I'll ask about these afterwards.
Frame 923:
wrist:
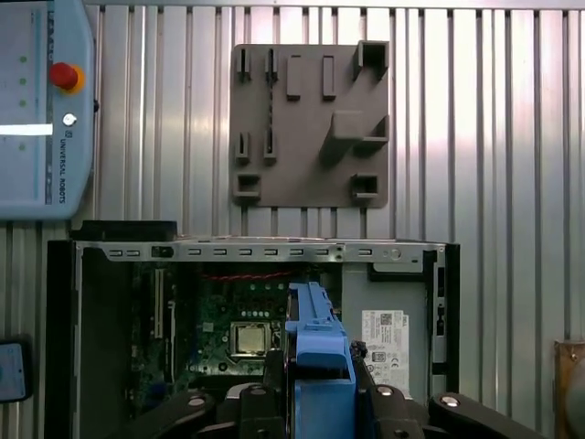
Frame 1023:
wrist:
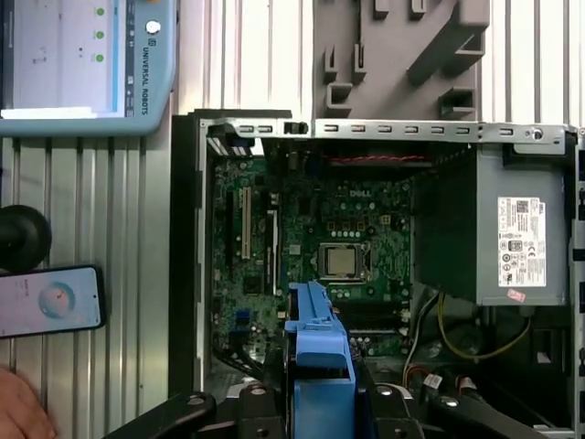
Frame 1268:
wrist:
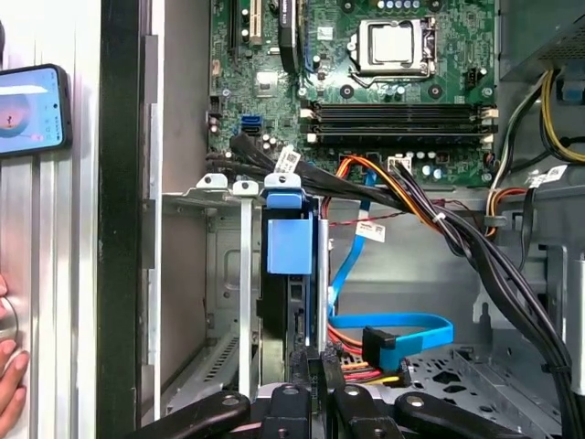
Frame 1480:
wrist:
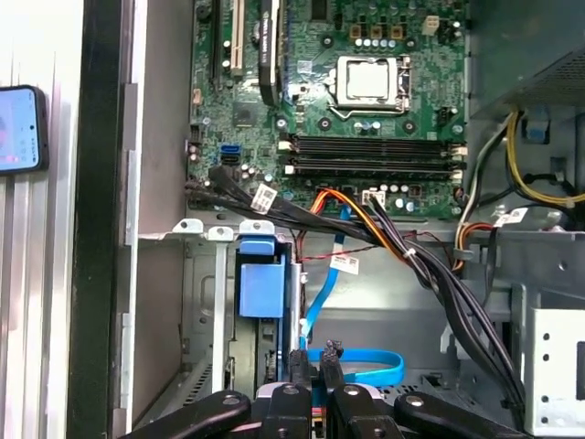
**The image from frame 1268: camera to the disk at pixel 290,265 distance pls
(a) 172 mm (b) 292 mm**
a

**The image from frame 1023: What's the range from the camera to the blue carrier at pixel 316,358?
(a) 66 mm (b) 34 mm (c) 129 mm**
c

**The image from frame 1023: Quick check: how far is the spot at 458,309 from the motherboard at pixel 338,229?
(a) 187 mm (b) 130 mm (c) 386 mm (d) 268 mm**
a

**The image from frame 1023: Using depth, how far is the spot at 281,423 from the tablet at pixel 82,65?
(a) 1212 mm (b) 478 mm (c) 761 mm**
b

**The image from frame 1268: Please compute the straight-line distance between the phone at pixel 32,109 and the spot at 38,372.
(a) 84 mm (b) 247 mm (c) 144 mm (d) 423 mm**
b

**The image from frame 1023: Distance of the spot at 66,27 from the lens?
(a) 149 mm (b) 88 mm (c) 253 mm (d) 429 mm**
d

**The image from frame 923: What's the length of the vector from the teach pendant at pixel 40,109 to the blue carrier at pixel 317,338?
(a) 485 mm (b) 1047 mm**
a

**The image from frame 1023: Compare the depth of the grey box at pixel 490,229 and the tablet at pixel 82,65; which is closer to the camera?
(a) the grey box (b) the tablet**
a

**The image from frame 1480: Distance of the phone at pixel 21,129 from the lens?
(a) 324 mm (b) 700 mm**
a

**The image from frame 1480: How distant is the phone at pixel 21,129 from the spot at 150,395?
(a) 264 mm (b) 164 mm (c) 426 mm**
a

